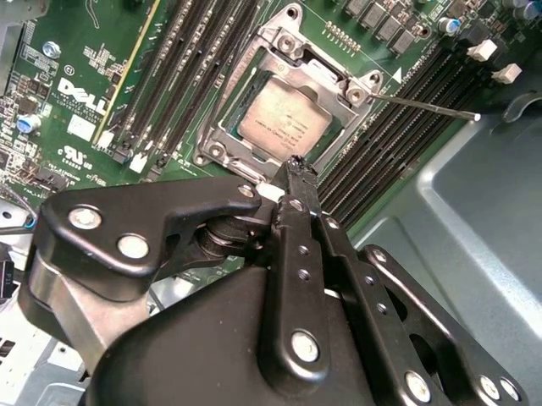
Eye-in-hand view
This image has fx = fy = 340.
Input: Any idea how far the surface at 216,158 is from the surface at 262,130? Use a full sentence.
Output: The surface at 262,130 lies at a distance from the surface at 216,158 of about 3 centimeters.
Input: Any idea how far the surface at 427,24 is from the surface at 129,325? Use a full sentence.
Output: The surface at 129,325 lies at a distance from the surface at 427,24 of about 19 centimeters.
Input: Any idea how far the surface at 485,325 is from the surface at 469,378? Use a full sentence.
Output: The surface at 469,378 lies at a distance from the surface at 485,325 of about 7 centimeters.
Input: Along the viewing direction, how far away is the surface at 216,158? Use a full sentence.
Output: Measured from the camera, the surface at 216,158 is 20 centimeters away.
Input: Does the surface at 469,378 appear closer to the camera than the surface at 74,64 in this picture? Write 1 for yes and 0 for no.
Output: 1
Input: I'd like to know which is nearer the camera: the surface at 262,130 or the surface at 485,325. Use a full sentence.
Output: Measured from the camera, the closer of the surface at 262,130 and the surface at 485,325 is the surface at 485,325.
Input: which one closer to camera, the surface at 129,325 or the surface at 427,24? Use a full sentence.
Output: Of the surface at 427,24 and the surface at 129,325, the one nearer the lens is the surface at 129,325.
